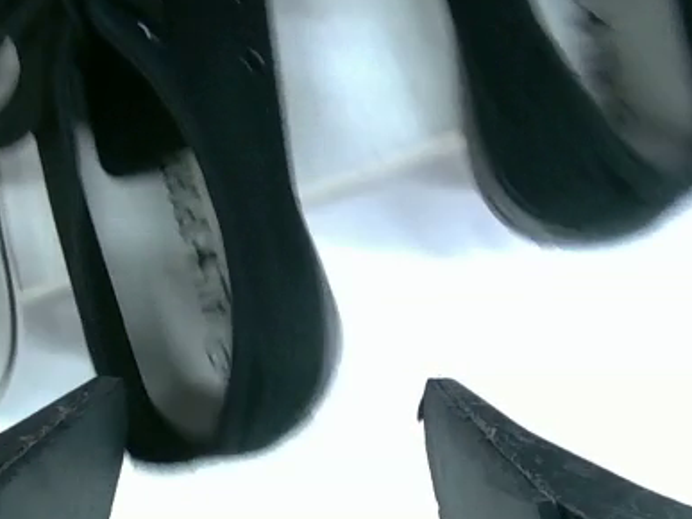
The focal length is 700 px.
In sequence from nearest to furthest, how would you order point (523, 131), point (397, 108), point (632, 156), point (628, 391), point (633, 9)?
1. point (632, 156)
2. point (523, 131)
3. point (633, 9)
4. point (397, 108)
5. point (628, 391)

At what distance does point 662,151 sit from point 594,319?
0.304 feet

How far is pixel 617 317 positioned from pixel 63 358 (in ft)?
0.66

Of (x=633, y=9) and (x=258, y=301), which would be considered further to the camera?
(x=633, y=9)

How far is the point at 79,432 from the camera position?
0.422 feet

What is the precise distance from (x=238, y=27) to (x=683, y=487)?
223mm

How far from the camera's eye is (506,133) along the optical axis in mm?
180

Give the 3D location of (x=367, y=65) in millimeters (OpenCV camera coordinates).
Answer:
(6, -61, 229)

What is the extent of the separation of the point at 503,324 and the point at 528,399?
0.099ft

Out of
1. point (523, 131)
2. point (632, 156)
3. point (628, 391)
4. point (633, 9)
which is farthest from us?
point (628, 391)

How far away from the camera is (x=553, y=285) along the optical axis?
266 millimetres

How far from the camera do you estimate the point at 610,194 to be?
16.2 centimetres

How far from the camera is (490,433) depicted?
4.71 inches

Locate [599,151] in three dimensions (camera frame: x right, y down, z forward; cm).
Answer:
(5.4, -2.3, 15.6)

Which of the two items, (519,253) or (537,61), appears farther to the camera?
(519,253)

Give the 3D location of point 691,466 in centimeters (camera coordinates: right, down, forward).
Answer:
(12.7, 7.6, 26.0)

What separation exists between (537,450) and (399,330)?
0.17m

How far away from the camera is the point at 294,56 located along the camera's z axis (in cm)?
23.2

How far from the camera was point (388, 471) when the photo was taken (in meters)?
0.27

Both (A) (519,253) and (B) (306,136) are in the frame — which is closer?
(B) (306,136)

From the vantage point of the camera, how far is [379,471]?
272 mm

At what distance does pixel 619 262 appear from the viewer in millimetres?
265
